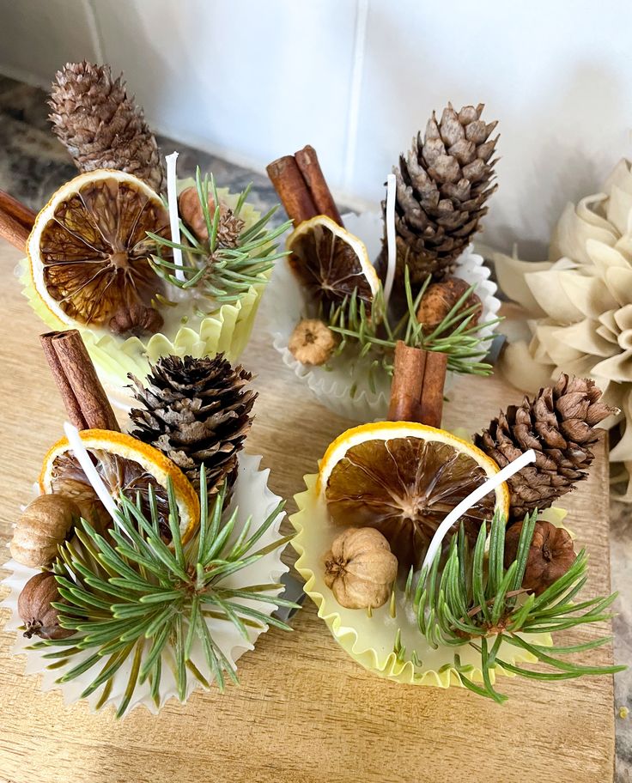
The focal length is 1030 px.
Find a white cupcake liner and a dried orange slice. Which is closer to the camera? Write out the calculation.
White cupcake liner: at (343, 372), depth ~ 31.7 cm
Dried orange slice: at (405, 483), depth ~ 26.5 cm
Depths: 26.5 < 31.7
Answer: dried orange slice
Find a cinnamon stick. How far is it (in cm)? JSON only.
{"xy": [78, 381], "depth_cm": 25.6}
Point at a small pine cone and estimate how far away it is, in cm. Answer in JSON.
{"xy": [442, 193], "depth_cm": 29.0}
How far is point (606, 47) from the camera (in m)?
0.291
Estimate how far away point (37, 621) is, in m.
0.241
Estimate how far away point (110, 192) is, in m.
0.281
